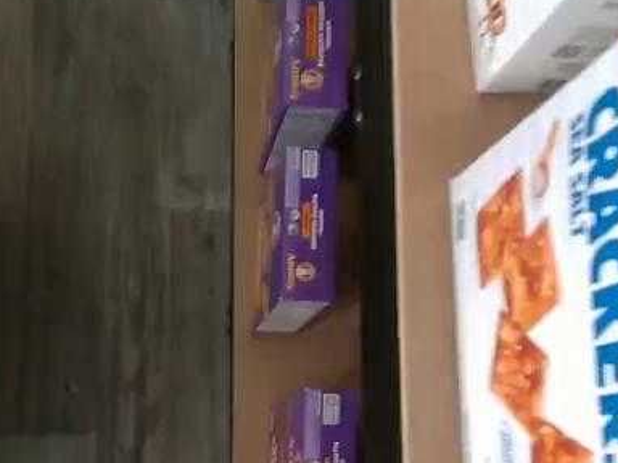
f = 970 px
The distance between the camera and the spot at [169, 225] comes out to 43 inches.
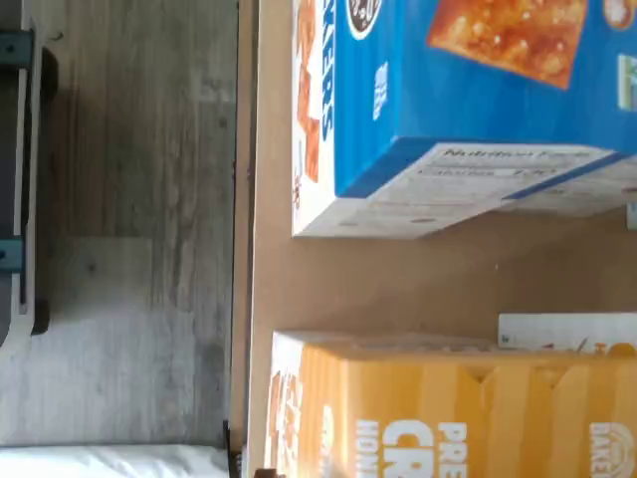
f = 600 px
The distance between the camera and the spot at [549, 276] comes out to 14 inches.
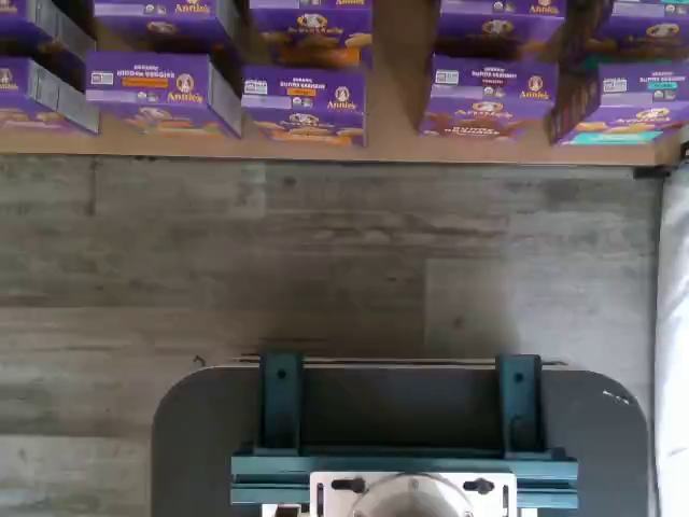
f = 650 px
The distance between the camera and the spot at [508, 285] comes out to 39 inches.
